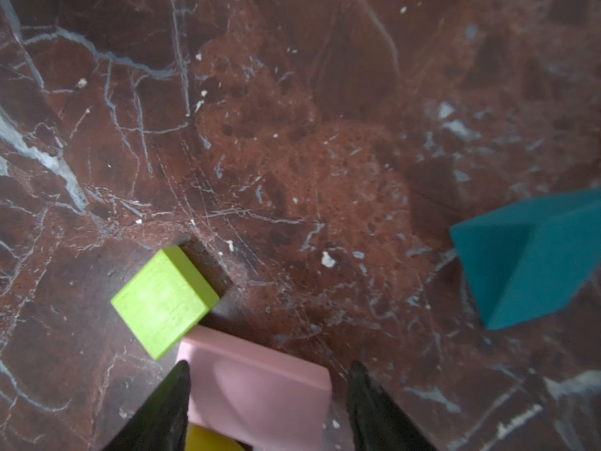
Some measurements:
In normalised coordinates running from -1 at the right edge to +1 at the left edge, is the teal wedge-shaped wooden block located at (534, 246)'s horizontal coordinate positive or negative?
negative
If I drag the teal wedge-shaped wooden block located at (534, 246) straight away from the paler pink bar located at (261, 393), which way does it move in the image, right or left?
right
